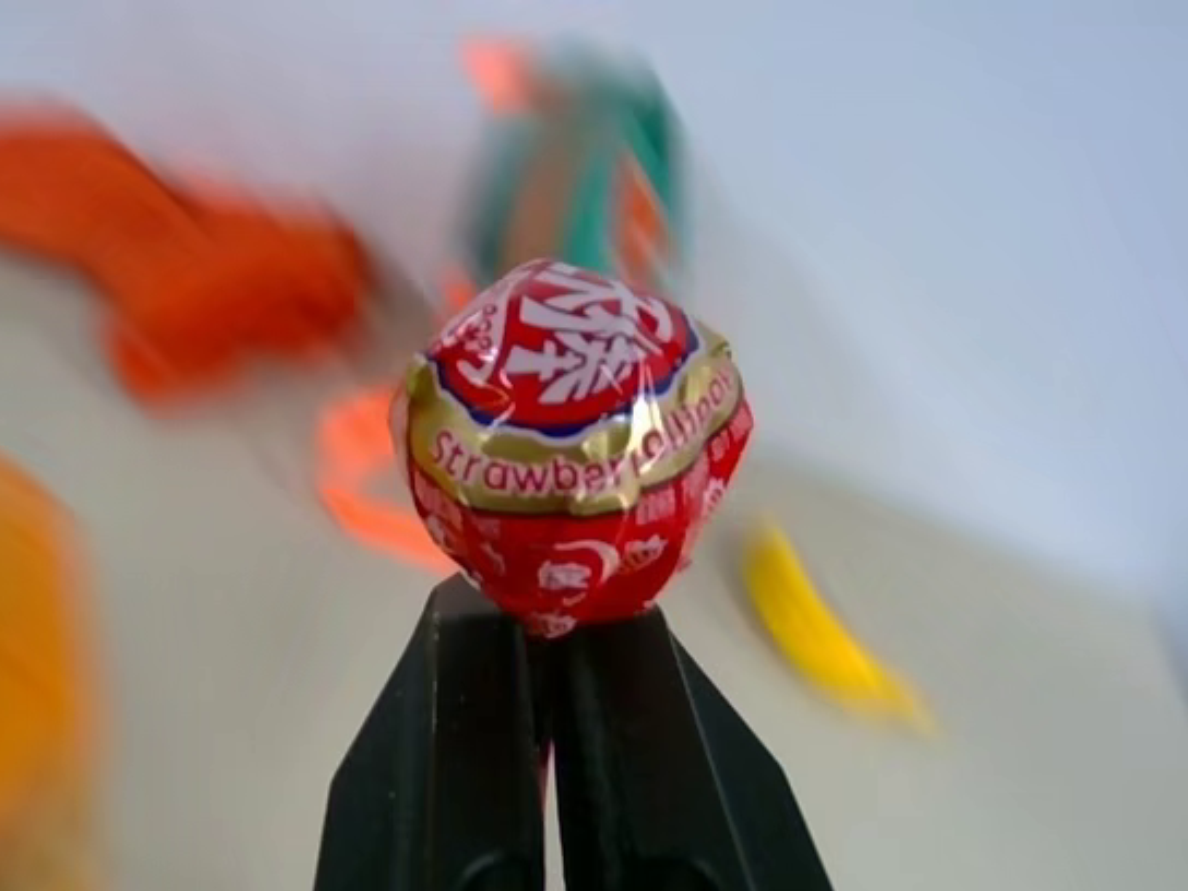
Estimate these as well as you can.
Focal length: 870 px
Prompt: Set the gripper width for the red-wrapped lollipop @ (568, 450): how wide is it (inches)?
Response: 1.1

